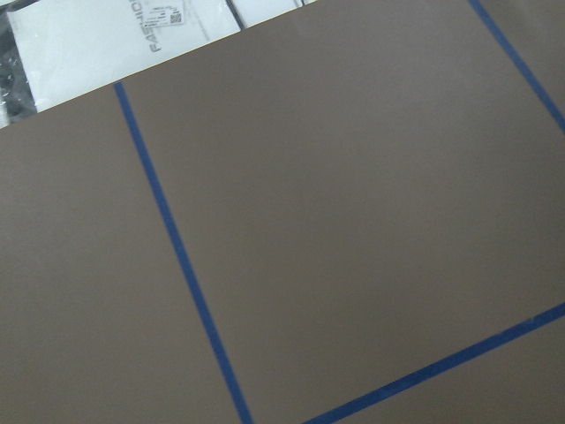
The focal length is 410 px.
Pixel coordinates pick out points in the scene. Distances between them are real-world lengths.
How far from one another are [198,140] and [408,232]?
23.2cm

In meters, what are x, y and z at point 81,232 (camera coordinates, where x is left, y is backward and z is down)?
(0.204, -0.416, 0.019)

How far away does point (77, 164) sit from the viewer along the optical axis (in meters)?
0.43

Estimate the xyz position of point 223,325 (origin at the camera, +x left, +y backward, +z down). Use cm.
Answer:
(5.5, -38.4, 10.4)

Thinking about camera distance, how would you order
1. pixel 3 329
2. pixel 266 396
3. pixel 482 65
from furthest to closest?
pixel 482 65 > pixel 3 329 > pixel 266 396

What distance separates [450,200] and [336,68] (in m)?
0.18

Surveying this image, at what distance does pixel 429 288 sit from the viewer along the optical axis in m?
0.38

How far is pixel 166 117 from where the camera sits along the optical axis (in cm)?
43.8

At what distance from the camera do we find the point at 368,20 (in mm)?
448

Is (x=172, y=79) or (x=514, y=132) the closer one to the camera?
(x=514, y=132)

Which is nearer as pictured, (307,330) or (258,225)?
(307,330)

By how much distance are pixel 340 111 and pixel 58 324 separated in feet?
1.15

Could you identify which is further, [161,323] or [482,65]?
[482,65]

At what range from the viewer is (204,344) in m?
0.38

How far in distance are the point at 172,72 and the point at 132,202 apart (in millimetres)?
150

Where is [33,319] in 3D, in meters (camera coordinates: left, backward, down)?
(0.244, -0.399, 0.102)

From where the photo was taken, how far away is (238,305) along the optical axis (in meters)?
0.39

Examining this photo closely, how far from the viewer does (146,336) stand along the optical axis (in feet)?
1.27

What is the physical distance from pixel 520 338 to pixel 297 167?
0.839ft

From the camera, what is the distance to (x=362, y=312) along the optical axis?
378 millimetres

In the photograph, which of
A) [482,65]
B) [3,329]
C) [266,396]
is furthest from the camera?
[482,65]

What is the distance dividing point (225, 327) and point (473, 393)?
0.742ft

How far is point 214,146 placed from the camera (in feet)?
1.40
